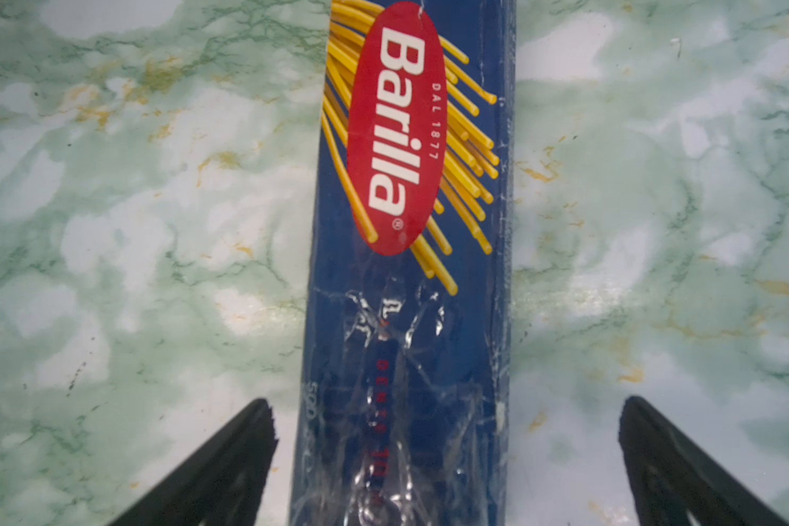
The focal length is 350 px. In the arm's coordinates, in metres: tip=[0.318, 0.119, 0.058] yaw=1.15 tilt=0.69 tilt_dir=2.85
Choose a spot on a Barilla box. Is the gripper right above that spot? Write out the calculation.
Barilla box: at (404, 396)
Where the gripper would land: (444, 406)
Gap right in the picture ~ -0.011 m
Gap up in the picture ~ 0.003 m
Picture right, in the arm's axes = (cos(yaw), sin(yaw)) = (cos(1.15), sin(1.15)) = (0.408, 0.913)
Picture up, in the arm's axes = (-sin(yaw), cos(yaw)) = (-0.913, 0.408)
Move = gap right * picture right + gap up * picture up = -0.011 * (0.408, 0.913) + 0.003 * (-0.913, 0.408) = (-0.007, -0.009) m
New position = tip + move = (0.318, 0.119) + (-0.007, -0.009) = (0.311, 0.110) m
Distance to move = sqrt((-0.007)**2 + (-0.009)**2) = 0.011 m
Lined up (within 0.02 m)? 0.011 < 0.02, so yes
